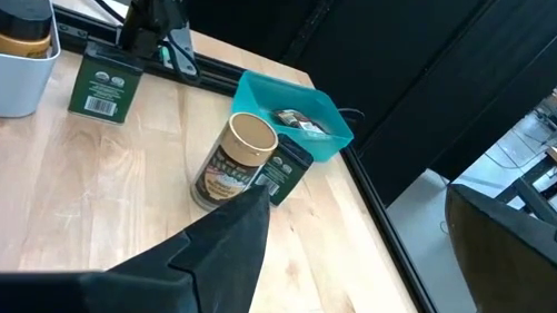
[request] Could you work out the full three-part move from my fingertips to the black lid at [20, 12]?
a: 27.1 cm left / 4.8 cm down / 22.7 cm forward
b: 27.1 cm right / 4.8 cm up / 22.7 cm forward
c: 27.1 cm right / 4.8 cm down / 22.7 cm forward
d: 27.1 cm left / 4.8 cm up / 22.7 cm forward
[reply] d: 27.1 cm left / 4.8 cm up / 22.7 cm forward
